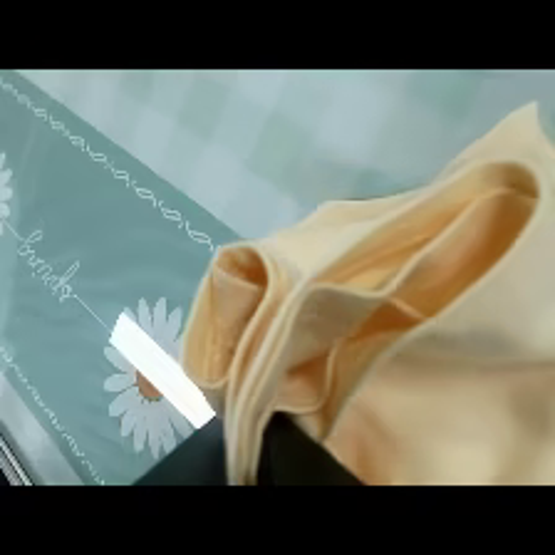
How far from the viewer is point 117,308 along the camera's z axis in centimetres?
48.8

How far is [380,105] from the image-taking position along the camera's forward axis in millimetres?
336

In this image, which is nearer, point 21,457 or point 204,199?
point 204,199

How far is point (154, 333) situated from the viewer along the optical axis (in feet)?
1.51

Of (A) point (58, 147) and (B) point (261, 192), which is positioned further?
(A) point (58, 147)

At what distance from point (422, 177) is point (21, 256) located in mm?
426

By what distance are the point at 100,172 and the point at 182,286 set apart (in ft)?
0.49

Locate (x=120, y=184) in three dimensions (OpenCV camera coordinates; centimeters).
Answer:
(-10.4, -10.7, 49.0)

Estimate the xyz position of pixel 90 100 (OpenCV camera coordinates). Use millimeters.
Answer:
(-137, -189, 517)

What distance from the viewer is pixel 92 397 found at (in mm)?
513

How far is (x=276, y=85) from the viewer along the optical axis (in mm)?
386

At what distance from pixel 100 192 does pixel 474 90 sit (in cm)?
32.3

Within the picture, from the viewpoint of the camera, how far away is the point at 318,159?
362 millimetres

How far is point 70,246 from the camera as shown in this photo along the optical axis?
0.54 meters

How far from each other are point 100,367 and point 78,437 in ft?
0.25

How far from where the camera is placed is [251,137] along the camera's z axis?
398 millimetres

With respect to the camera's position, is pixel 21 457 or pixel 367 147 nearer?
pixel 367 147

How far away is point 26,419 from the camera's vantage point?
58.1cm

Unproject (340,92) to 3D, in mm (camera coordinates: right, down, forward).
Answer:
(62, -134, 353)

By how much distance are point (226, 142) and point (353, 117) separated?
103 mm

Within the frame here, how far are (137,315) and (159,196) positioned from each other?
10.0 cm
